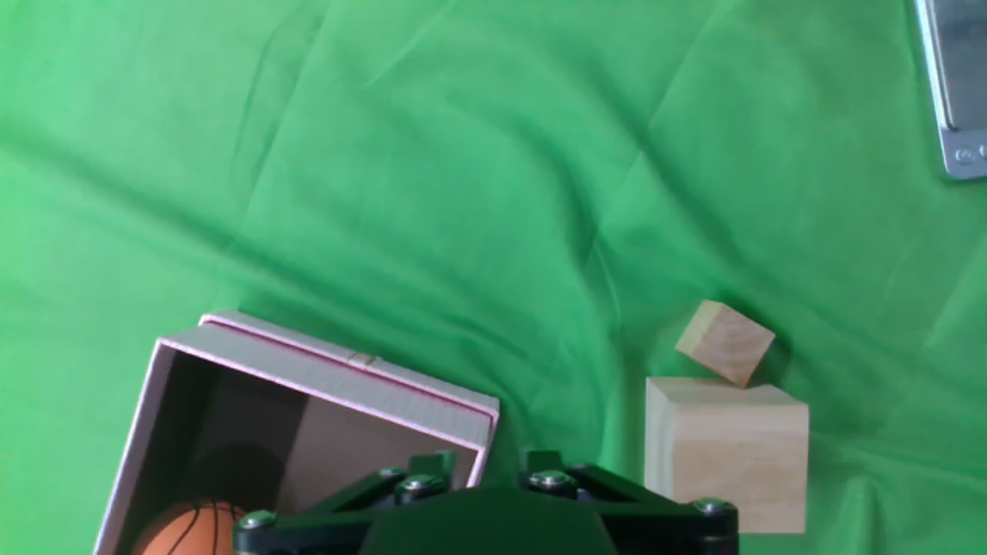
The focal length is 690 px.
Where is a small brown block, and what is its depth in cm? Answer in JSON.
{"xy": [725, 341], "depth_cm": 34.3}
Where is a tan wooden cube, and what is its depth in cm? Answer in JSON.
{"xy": [725, 432], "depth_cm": 31.3}
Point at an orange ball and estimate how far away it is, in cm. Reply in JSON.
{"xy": [193, 532], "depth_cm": 31.8}
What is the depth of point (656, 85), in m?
0.366
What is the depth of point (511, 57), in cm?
36.6
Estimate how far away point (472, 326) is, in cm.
36.9
